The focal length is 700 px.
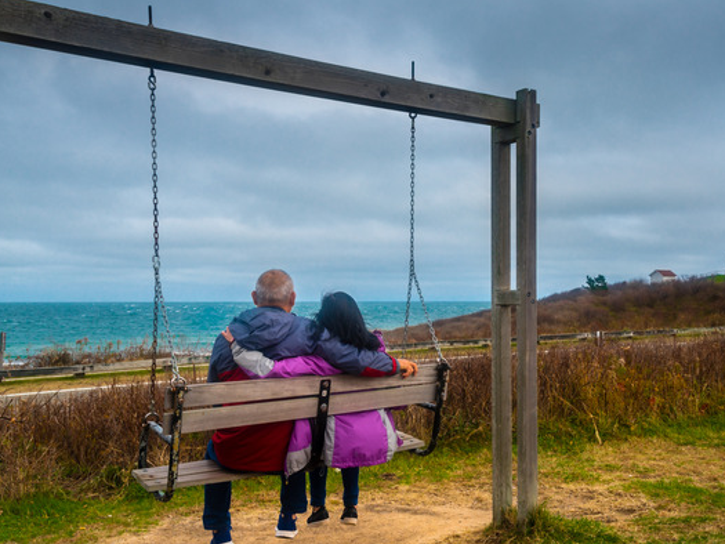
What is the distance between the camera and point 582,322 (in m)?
31.6

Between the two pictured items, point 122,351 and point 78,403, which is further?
point 122,351

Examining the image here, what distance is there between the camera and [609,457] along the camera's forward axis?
7.22 meters

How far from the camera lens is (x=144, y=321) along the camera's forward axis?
69686 millimetres

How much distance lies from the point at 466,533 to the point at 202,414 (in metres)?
2.32

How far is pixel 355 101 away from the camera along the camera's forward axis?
14.8ft

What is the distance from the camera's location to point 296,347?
4209mm

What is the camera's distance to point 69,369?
17.3 metres

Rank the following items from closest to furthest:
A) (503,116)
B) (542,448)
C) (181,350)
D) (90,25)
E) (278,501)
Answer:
(90,25) < (503,116) < (278,501) < (542,448) < (181,350)

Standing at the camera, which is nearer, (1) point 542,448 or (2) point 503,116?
(2) point 503,116

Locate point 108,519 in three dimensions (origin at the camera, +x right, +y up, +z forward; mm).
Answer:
(-1971, -1939, 5712)

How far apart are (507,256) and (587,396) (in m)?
4.09

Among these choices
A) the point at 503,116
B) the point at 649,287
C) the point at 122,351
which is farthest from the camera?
the point at 649,287

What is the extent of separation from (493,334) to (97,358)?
54.6 feet

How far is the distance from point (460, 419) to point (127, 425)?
3.48 m

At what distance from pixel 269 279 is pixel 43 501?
3.15 meters

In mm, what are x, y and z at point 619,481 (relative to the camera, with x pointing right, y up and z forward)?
(2418, -1972, 6387)

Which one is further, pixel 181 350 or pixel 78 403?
pixel 181 350

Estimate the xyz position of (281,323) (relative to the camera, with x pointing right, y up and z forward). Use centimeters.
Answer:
(-47, -30, 413)

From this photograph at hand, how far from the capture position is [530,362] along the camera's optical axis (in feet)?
15.6

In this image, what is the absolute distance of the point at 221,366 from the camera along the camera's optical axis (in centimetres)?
414

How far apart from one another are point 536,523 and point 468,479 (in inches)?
76.2

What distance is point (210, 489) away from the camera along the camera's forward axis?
4.41m
